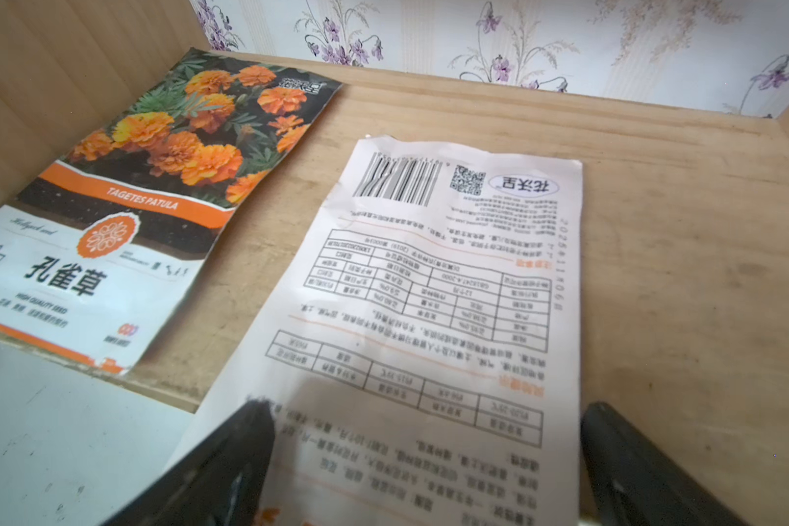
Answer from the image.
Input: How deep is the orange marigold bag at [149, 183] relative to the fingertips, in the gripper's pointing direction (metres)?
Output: Still 0.088 m.
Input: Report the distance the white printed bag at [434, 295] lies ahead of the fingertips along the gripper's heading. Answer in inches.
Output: Roughly 1.5 in.
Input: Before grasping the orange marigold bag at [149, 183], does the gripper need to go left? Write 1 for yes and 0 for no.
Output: 1
